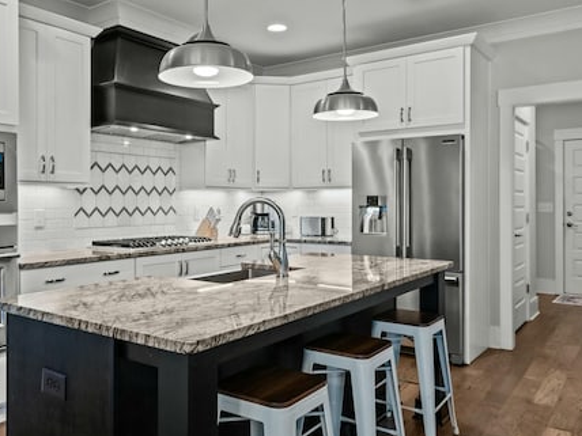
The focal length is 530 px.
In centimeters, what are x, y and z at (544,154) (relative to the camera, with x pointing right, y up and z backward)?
(339, 86, -732)

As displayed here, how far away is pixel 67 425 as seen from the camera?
1752 millimetres

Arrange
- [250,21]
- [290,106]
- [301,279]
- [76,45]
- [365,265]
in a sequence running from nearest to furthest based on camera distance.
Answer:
[301,279] < [365,265] < [76,45] < [250,21] < [290,106]

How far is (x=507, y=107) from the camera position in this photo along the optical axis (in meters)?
4.61

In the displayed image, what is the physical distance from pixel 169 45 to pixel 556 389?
12.4 ft

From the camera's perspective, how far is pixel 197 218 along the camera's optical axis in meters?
5.21

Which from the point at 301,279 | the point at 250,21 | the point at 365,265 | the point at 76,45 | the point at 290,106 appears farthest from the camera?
the point at 290,106

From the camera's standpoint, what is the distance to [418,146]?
436 centimetres

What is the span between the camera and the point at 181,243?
423 centimetres

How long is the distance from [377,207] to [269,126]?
1.45 metres

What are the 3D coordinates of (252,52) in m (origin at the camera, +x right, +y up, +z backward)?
(-0.39, 1.68, -5.32)

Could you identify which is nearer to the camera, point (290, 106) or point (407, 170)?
point (407, 170)

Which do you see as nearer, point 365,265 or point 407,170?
point 365,265

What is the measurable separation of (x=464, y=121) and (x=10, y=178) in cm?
325

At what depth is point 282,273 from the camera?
249 cm

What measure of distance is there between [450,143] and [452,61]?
65cm

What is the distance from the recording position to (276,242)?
106 inches

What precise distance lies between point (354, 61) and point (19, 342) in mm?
3640

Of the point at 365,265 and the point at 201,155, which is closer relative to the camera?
the point at 365,265

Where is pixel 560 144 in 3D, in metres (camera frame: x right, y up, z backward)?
(3.53, 0.97, -7.17)

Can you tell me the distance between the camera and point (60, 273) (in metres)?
3.25

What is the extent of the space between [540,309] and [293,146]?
3536 mm

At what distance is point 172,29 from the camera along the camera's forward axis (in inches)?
170
